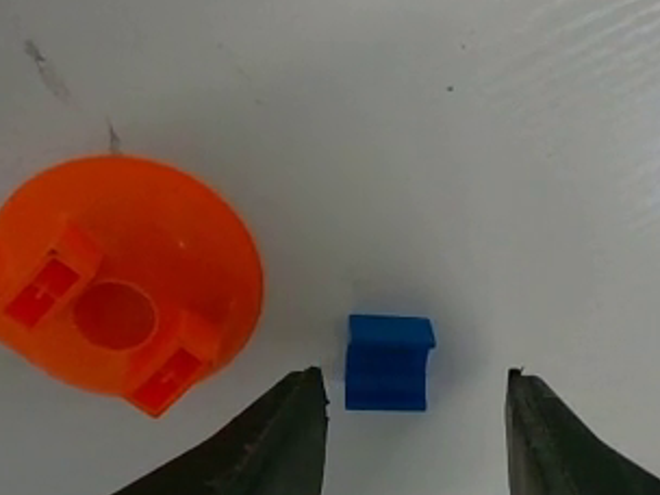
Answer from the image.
The breadth of the tiny blue lego at x=387, y=350 is about 1.5 centimeters.
The real-world distance between the tiny blue lego at x=387, y=350 and the round orange lego at x=118, y=272 is approximately 4.8 centimeters.
A grasp on the round orange lego at x=118, y=272 requires a jaw opening of about 4.6 centimeters.
